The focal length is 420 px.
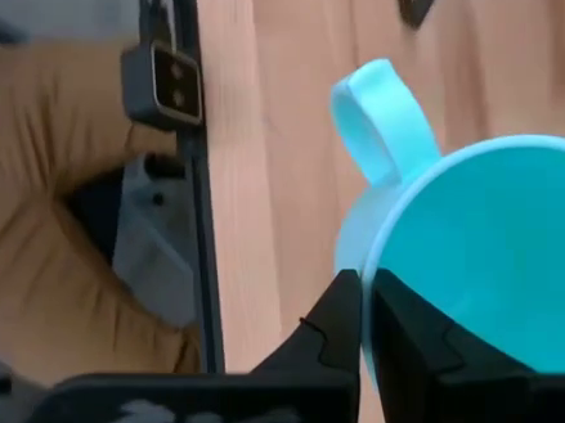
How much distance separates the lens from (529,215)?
0.403 ft

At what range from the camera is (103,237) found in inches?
30.16

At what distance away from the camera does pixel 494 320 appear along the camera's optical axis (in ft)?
0.448

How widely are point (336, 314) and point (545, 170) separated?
7.5cm

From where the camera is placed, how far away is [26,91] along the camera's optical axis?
0.649 meters

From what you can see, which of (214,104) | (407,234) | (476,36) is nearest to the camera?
(407,234)

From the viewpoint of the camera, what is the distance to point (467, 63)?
0.774 feet

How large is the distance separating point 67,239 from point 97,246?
3.03 inches

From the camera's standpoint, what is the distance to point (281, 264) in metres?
0.277

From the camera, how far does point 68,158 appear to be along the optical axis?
0.678 m

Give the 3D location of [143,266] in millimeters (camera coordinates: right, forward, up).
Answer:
(-399, 1245, -161)

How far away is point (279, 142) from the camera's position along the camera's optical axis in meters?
0.282

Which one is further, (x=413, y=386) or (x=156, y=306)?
(x=156, y=306)

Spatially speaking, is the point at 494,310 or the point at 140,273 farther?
the point at 140,273

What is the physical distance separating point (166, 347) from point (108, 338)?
0.078 m

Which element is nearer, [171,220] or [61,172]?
[61,172]

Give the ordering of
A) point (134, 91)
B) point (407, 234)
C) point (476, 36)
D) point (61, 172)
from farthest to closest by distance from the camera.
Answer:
point (61, 172), point (134, 91), point (476, 36), point (407, 234)

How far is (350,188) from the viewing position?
261 mm

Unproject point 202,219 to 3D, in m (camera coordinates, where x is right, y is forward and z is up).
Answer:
(-0.056, 0.306, -0.006)

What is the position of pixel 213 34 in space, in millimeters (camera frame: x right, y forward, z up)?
(-49, 306, 128)

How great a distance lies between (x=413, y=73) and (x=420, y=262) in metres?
0.153

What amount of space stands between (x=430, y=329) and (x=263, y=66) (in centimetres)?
25.4

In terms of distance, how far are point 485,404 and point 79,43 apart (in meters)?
0.761
